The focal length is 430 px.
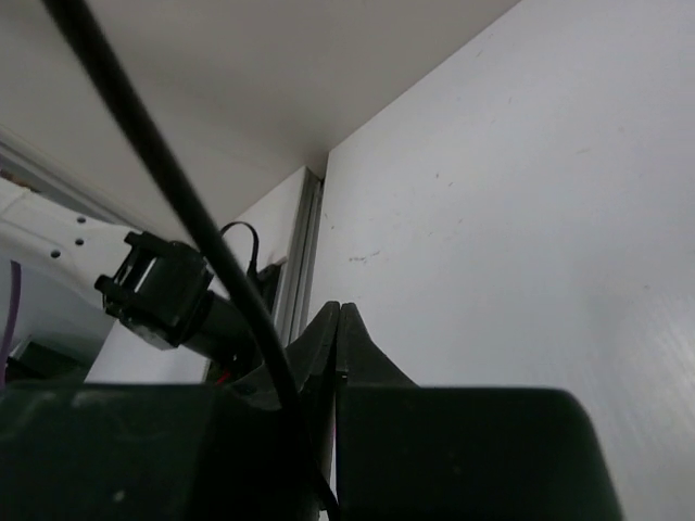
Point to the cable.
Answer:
(168, 174)

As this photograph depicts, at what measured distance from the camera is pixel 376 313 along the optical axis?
1.136 feet

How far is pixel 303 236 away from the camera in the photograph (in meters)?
0.544

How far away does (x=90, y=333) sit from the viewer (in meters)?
2.523

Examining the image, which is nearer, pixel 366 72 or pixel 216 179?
pixel 366 72

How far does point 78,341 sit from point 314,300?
2.748 metres

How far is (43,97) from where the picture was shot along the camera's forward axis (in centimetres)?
57.1

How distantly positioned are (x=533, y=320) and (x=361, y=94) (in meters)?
0.415

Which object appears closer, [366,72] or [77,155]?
[366,72]

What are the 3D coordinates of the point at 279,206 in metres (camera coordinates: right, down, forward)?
(-0.111, -0.073, 0.612)

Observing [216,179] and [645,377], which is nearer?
[645,377]

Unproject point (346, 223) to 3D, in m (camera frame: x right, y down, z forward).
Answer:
(-0.011, -0.037, 0.465)

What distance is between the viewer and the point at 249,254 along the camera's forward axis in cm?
59.2

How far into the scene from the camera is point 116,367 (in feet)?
2.428

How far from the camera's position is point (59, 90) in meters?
0.565

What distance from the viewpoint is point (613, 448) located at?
0.601 feet

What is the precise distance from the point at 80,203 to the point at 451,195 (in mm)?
589

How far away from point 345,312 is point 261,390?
0.196 ft
